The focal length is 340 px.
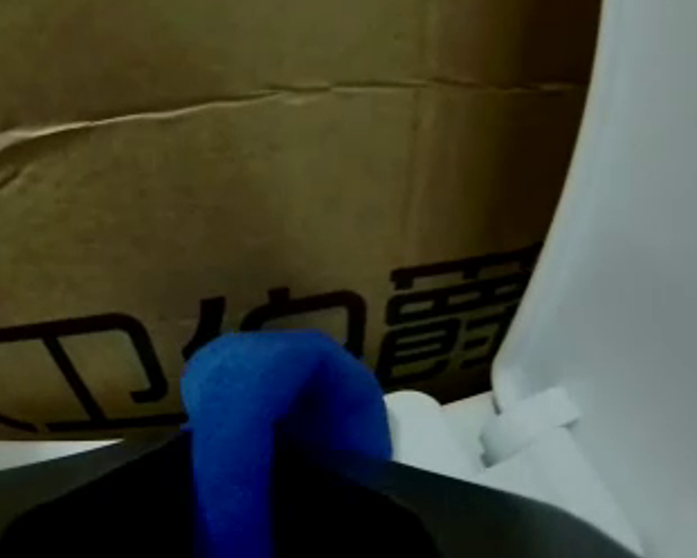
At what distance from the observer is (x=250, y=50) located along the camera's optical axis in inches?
3.14

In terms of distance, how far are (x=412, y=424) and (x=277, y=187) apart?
10.0 centimetres

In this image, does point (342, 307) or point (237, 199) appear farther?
point (342, 307)

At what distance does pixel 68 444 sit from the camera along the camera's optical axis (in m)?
0.105

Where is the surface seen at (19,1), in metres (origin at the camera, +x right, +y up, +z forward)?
(-0.081, 0.078, 0.047)

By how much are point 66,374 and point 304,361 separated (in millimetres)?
107

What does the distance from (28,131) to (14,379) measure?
115 millimetres

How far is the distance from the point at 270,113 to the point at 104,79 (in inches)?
1.91

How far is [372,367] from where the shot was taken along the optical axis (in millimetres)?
169

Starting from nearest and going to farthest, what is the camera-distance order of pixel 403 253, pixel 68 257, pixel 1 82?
pixel 1 82 < pixel 68 257 < pixel 403 253

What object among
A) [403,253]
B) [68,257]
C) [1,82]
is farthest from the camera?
[403,253]

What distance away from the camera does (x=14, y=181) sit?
0.068m

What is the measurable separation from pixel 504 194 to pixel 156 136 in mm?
130

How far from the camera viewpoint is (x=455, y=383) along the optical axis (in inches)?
7.97

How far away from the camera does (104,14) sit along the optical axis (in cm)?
5.9

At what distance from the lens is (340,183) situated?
0.111m

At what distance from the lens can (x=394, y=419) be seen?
0.132 meters

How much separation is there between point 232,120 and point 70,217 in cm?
6.1

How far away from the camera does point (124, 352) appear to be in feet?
0.377

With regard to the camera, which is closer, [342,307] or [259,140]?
[259,140]

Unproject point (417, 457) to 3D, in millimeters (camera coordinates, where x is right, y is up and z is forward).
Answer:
(27, -63, 119)

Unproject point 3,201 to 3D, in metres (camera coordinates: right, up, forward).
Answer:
(-0.106, 0.026, 0.069)
